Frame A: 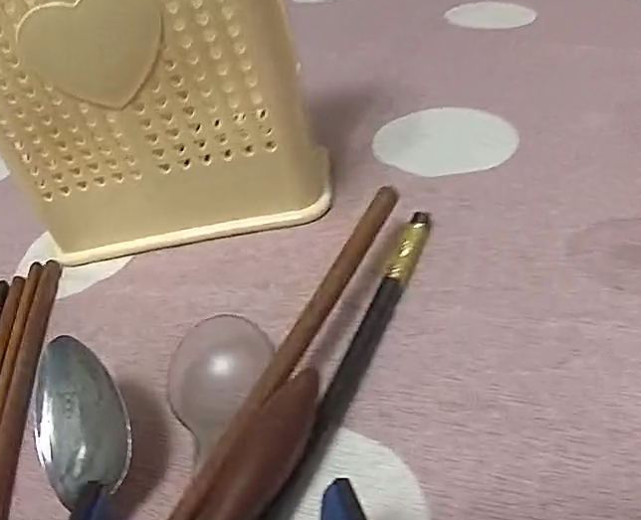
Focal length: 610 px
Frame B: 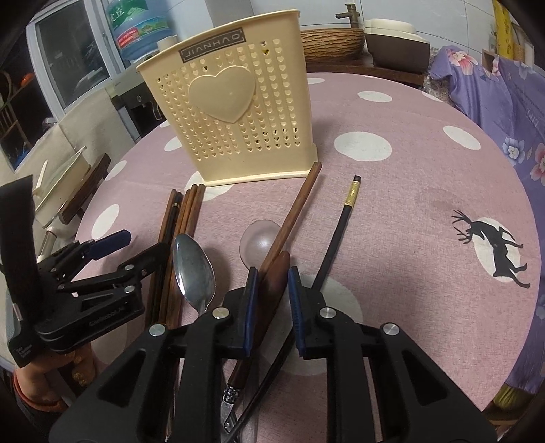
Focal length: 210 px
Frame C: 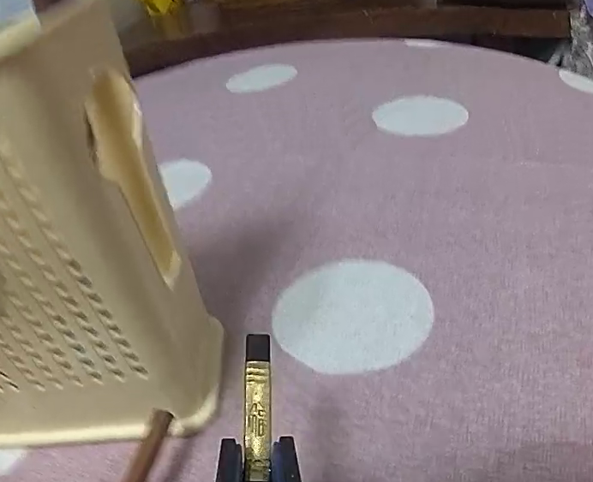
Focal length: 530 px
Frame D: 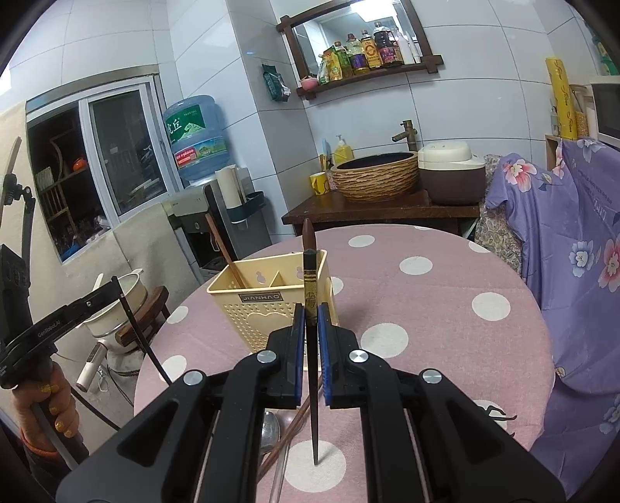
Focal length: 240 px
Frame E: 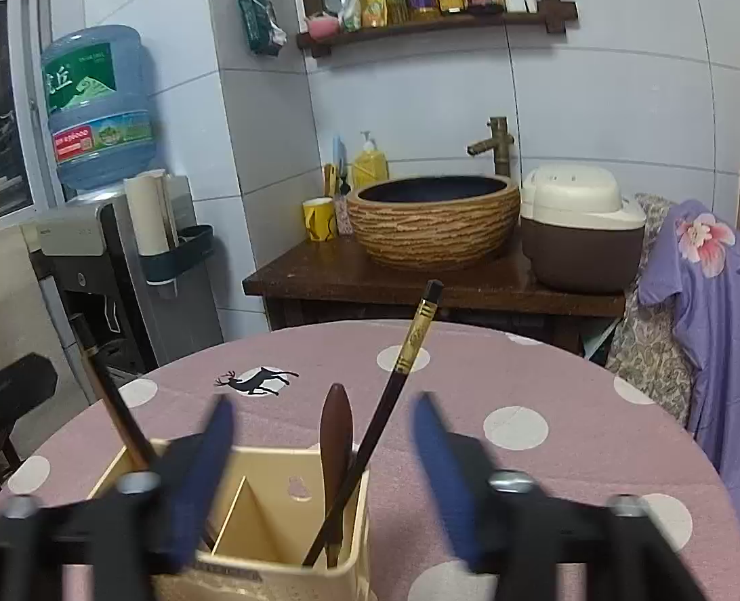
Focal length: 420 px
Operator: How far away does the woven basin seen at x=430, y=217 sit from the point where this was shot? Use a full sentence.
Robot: The woven basin seen at x=430, y=217 sits 29.1in from the camera.
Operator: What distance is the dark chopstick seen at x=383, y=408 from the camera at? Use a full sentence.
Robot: From the viewpoint of this photo, the dark chopstick seen at x=383, y=408 is 7.0in away.
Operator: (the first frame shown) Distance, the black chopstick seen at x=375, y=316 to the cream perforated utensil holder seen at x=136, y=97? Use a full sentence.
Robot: The cream perforated utensil holder seen at x=136, y=97 lies at a distance from the black chopstick seen at x=375, y=316 of about 4.8in.
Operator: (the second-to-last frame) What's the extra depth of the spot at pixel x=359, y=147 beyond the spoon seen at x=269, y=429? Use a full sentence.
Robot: The distance from the camera to the spot at pixel x=359, y=147 exceeds that to the spoon seen at x=269, y=429 by 37.1in.
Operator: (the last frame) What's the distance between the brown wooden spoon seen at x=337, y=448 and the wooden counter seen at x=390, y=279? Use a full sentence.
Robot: Taking depth into account, the brown wooden spoon seen at x=337, y=448 and the wooden counter seen at x=390, y=279 are 25.4in apart.
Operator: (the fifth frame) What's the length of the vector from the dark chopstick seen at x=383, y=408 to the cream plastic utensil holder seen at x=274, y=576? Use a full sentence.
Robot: The straight-line distance between the dark chopstick seen at x=383, y=408 and the cream plastic utensil holder seen at x=274, y=576 is 3.4in.
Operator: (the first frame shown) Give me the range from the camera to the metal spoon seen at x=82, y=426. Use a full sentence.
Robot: Along the camera's viewing axis, the metal spoon seen at x=82, y=426 is 6.1in out.
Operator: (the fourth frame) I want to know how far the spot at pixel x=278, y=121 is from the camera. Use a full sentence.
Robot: From where the picture was taken, the spot at pixel x=278, y=121 is about 39.6in away.
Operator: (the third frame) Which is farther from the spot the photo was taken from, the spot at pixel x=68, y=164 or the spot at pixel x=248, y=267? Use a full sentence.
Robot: For the spot at pixel x=68, y=164 versus the spot at pixel x=248, y=267, the deeper object is the spot at pixel x=248, y=267.
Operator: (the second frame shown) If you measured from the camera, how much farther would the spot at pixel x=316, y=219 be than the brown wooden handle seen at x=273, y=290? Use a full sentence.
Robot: The extra depth of the spot at pixel x=316, y=219 over the brown wooden handle seen at x=273, y=290 is 2.1in.
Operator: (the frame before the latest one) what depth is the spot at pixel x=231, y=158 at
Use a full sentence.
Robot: The camera depth at the spot at pixel x=231, y=158 is 42.0in.
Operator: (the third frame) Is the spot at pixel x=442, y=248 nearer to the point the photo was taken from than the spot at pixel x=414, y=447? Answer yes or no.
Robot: no
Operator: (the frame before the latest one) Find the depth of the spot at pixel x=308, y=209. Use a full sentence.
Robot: The spot at pixel x=308, y=209 appears at a camera distance of 40.0in.
